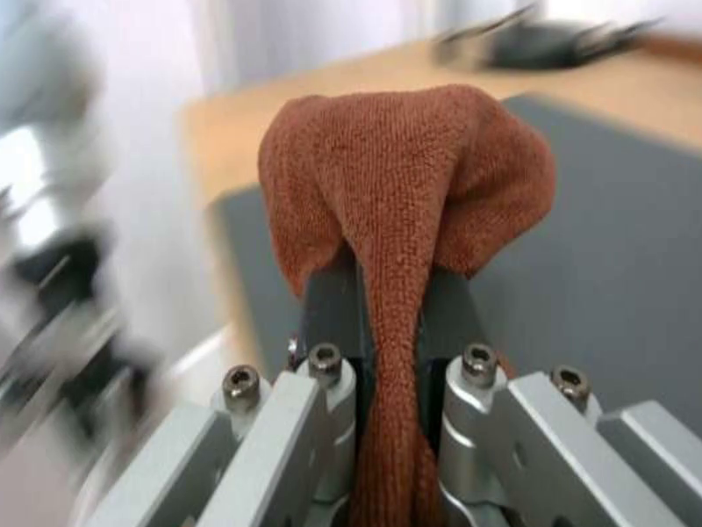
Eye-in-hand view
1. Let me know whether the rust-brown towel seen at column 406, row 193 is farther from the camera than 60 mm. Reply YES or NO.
YES
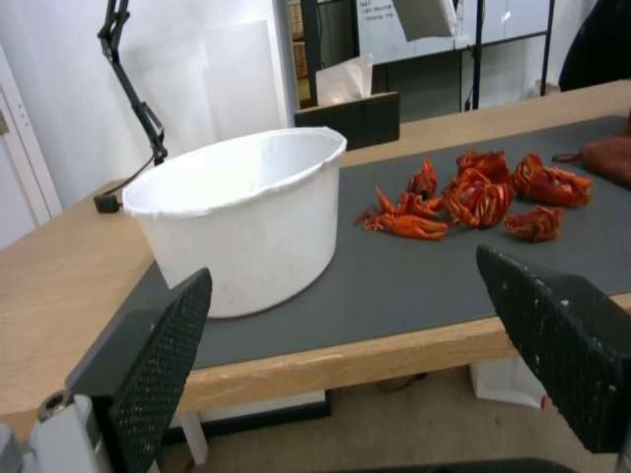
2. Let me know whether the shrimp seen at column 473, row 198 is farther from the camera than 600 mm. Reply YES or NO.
NO
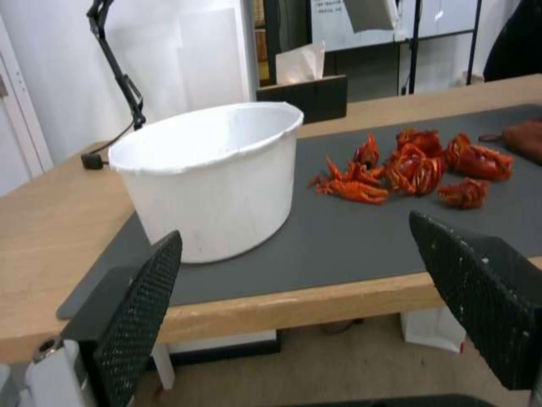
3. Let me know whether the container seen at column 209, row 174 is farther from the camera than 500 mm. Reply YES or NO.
NO
